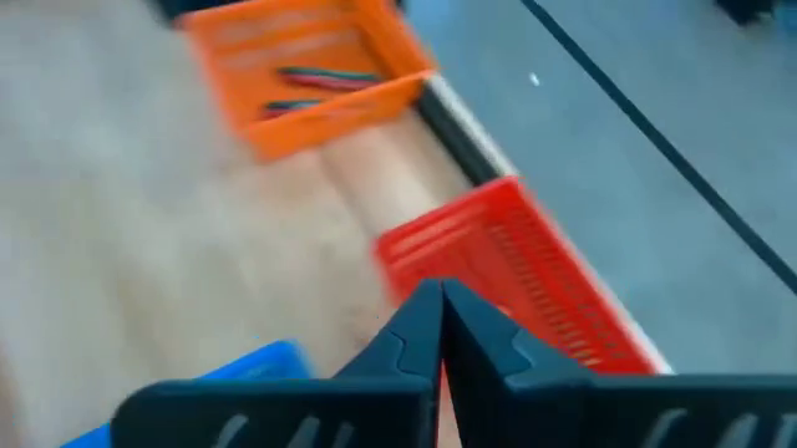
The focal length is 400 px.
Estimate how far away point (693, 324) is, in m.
1.271
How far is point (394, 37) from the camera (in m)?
0.321
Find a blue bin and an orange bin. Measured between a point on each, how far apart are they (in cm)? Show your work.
Blue bin: pixel (275, 361), depth ≈ 20.3 cm
Orange bin: pixel (255, 36), depth ≈ 33.0 cm
Difference in the image plane ≈ 23.1 cm
Depth difference = 33.0 − 20.3 = 12.7 cm
Straight-line distance = √(difference in the image plane² + depth difference²) = √(23.1² + 12.7²) = 26.4 cm
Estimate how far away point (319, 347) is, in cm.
26.2
